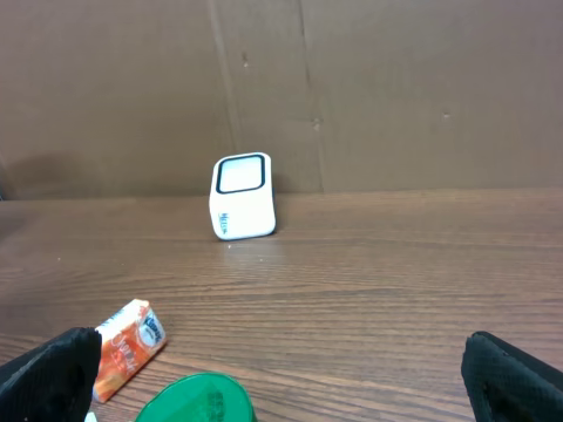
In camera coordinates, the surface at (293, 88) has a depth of 589 millimeters.
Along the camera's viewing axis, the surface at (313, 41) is 549 millimeters out.
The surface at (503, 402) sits 80 millimeters from the camera.
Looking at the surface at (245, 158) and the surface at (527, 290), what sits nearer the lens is the surface at (527, 290).
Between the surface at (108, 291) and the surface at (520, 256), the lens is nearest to the surface at (520, 256).
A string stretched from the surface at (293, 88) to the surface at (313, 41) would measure 74 millimeters.
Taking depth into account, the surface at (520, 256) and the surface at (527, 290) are 60 millimeters apart.
